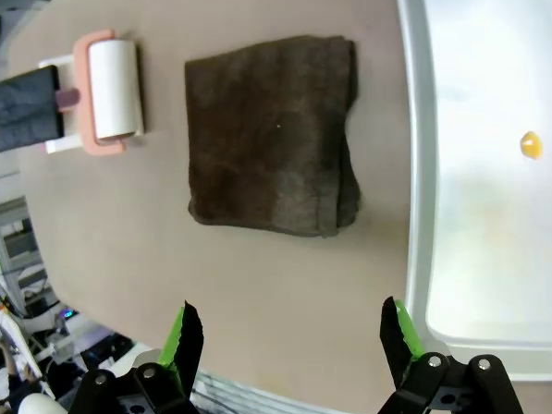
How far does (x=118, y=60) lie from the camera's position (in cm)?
30.5

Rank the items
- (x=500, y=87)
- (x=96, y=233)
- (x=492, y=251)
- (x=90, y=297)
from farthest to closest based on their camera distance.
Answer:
(x=90, y=297)
(x=96, y=233)
(x=492, y=251)
(x=500, y=87)

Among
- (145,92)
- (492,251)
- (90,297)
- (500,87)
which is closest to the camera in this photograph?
(500,87)

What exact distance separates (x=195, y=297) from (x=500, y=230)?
1.096 ft

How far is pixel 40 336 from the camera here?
5.658ft

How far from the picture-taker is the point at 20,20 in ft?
5.412

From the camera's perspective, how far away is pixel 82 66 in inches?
11.73

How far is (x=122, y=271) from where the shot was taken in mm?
462

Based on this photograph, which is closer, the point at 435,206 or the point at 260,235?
the point at 435,206

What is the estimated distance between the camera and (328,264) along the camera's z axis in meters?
0.294

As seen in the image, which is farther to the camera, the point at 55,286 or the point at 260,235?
the point at 55,286

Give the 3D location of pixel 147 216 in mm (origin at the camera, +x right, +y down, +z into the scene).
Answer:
(-157, 12, 395)

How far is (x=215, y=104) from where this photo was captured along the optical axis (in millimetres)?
292

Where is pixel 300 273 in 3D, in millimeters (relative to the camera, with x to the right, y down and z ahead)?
(22, 62, 311)

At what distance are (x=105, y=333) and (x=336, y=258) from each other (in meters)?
2.109

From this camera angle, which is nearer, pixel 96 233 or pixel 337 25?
pixel 337 25

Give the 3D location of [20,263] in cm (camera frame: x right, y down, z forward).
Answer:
(-145.7, 31.9, 152.6)

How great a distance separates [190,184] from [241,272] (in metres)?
0.104

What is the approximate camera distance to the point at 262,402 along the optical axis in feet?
2.017

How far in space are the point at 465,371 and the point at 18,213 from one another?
213.4 centimetres

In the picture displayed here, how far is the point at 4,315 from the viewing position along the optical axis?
5.020 feet

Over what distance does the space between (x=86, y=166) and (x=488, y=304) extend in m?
0.513

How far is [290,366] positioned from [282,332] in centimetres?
4.9
